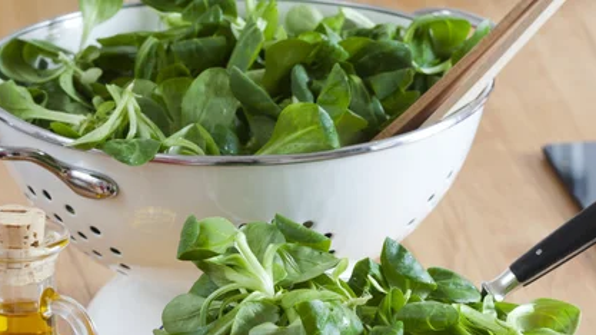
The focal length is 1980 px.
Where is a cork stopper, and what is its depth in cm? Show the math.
Pixel: (17, 246)
Endpoints: (13, 205), (20, 285)
Apparent size = sqrt((20 - 13)^2 + (285 - 205)^2) = 80 px
True size: about 4.0 cm
Depth = focal length * true size / apparent size = 1980 * 4.0 / 80 = 99.0 cm
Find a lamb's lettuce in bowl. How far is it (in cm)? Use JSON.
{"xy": [340, 327], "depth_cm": 91.4}
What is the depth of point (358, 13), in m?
1.243
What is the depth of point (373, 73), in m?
1.157
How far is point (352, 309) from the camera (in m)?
0.947
